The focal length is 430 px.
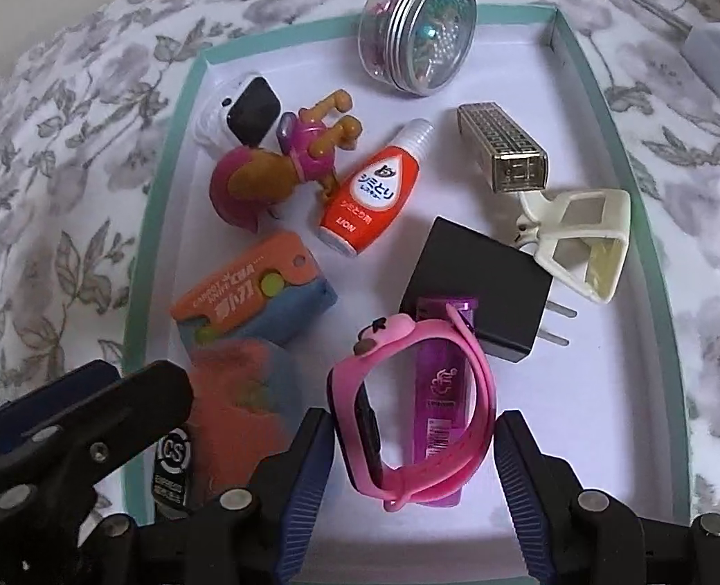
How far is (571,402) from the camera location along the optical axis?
156 mm

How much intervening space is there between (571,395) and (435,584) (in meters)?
0.094

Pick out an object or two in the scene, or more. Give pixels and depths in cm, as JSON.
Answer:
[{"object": "purple lighter", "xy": [442, 374], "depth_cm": 13.7}, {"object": "black charger plug", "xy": [478, 289], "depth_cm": 14.9}]

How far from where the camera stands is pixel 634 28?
0.220 meters

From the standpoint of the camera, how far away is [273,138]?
23.0cm

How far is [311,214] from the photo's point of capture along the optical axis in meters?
0.207

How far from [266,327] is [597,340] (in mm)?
140

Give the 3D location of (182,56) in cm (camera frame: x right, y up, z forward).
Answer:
(-14.7, 18.8, 28.4)

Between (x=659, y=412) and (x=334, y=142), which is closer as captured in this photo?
(x=659, y=412)

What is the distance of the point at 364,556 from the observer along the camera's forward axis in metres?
0.152

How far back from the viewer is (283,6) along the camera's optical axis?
28.1 cm

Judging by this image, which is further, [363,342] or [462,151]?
[462,151]

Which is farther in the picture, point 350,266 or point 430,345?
point 350,266

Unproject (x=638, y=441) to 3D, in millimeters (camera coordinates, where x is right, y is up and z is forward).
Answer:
(116, -63, 144)

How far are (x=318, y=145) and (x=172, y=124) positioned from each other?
0.320ft

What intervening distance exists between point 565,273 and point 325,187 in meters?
0.118

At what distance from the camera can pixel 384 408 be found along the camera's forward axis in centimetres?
17.0

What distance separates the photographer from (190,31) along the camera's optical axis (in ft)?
0.956
